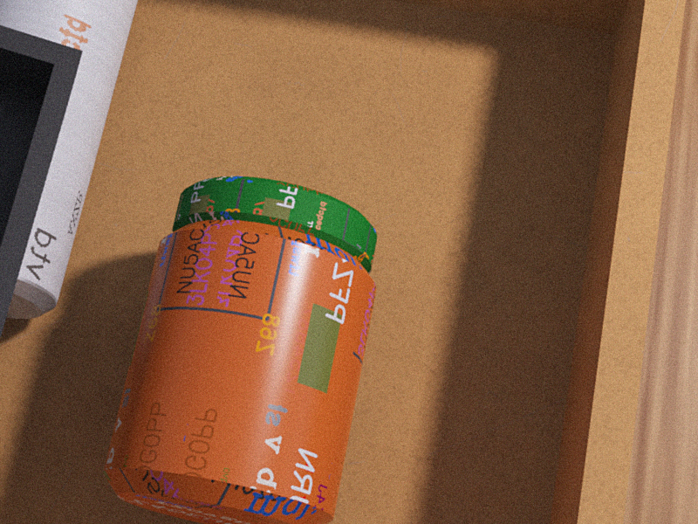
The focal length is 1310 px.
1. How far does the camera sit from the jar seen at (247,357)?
0.390 metres
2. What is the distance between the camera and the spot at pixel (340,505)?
0.448 metres
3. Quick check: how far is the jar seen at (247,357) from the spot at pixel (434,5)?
0.185 metres
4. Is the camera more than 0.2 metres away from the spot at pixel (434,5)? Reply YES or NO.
YES
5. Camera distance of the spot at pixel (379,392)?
0.461 metres
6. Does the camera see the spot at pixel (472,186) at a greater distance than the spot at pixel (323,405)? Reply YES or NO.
YES
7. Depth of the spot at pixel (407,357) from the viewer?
0.464 metres
